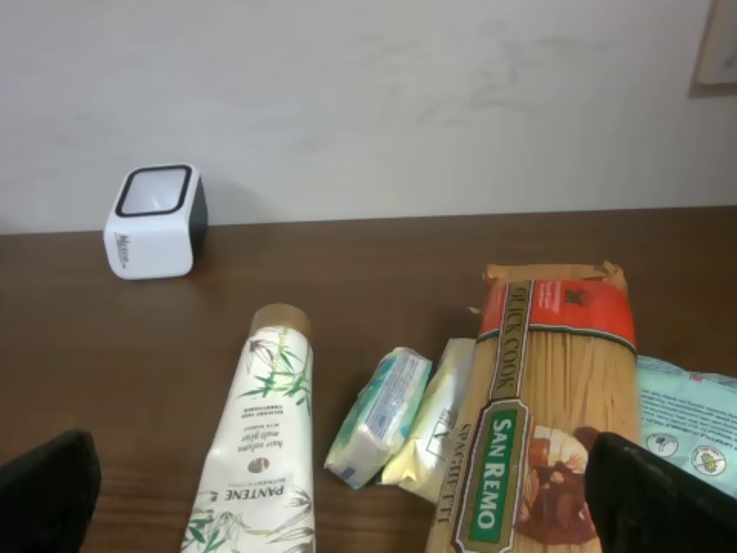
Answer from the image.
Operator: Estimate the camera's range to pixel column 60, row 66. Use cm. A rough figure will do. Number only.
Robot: 55
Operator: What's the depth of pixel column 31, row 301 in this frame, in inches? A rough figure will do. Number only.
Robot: 19
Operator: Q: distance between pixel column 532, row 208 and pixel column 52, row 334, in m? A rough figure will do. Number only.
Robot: 0.54
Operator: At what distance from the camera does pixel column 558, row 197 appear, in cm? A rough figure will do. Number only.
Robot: 61
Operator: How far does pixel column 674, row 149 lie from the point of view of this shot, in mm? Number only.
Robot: 579
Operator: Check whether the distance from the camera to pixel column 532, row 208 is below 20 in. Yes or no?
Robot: No
